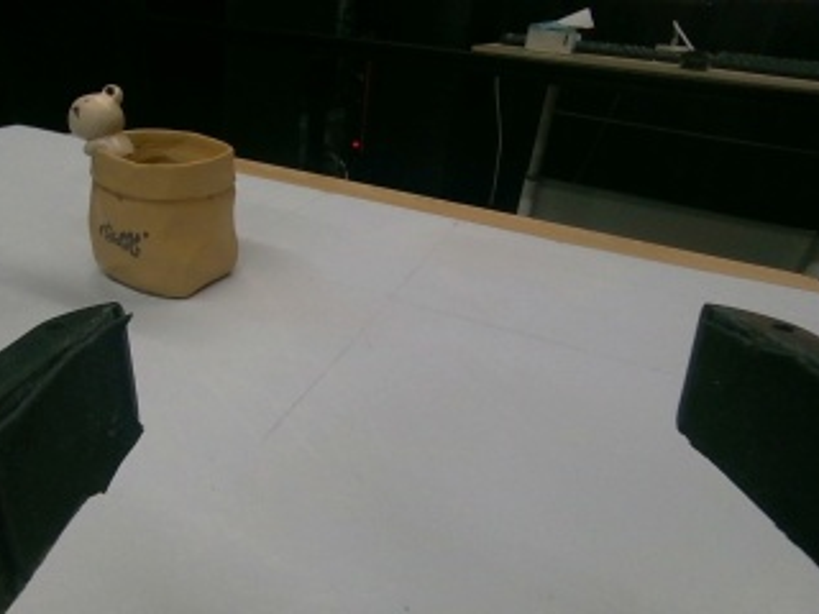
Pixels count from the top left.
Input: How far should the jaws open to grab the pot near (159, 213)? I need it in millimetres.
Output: 78
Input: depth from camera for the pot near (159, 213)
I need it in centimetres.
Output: 28.8
